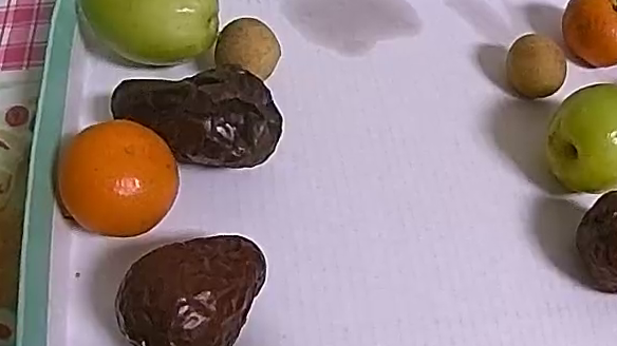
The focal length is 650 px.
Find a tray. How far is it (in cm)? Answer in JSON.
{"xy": [418, 335], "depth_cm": 19.1}
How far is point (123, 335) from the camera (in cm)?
19.0
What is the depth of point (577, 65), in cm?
25.7
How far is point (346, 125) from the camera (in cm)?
23.3
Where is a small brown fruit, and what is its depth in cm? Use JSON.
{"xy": [534, 64], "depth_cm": 23.0}
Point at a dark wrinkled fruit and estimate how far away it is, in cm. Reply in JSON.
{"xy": [199, 117], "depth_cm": 19.4}
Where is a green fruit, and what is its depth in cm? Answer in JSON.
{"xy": [148, 15], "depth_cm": 21.8}
